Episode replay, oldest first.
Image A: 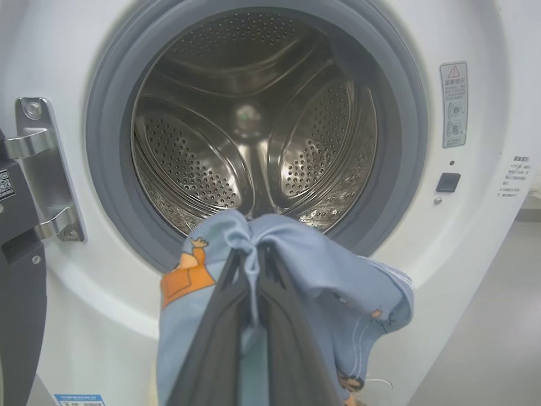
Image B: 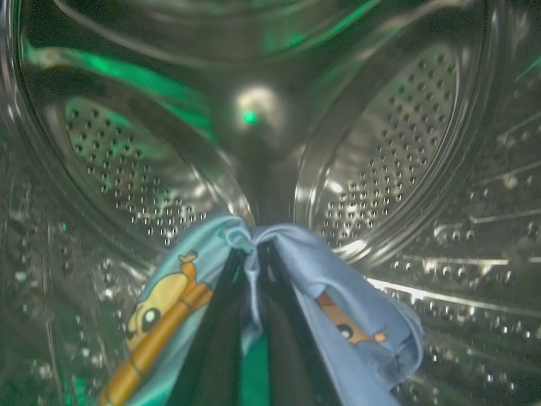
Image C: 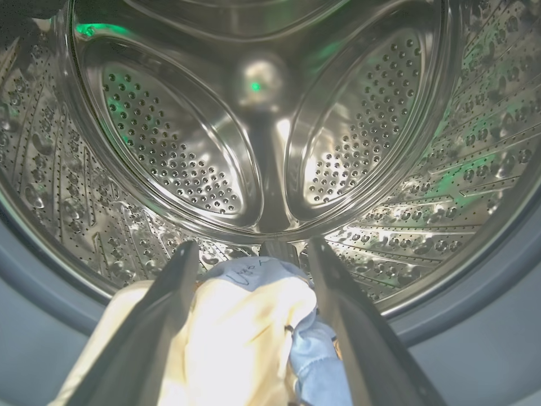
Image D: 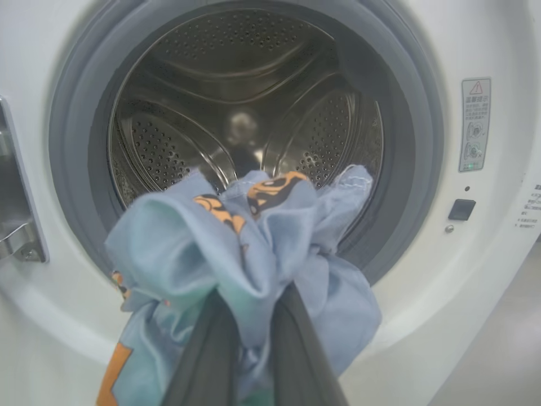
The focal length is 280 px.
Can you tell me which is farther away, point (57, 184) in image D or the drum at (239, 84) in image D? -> the drum at (239, 84) in image D
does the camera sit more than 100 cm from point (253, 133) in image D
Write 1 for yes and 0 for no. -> 0
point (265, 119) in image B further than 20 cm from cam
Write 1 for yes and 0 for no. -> 1
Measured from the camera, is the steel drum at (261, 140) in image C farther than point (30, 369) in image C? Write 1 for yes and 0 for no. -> 1
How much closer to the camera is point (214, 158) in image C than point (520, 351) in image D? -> 28.5 cm
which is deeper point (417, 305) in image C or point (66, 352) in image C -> point (417, 305) in image C
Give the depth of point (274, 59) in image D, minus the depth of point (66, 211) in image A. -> 25.9 cm
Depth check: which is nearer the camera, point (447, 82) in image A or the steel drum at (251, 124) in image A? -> point (447, 82) in image A
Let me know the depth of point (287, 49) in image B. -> about 28.2 cm
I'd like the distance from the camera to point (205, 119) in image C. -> about 40.9 cm
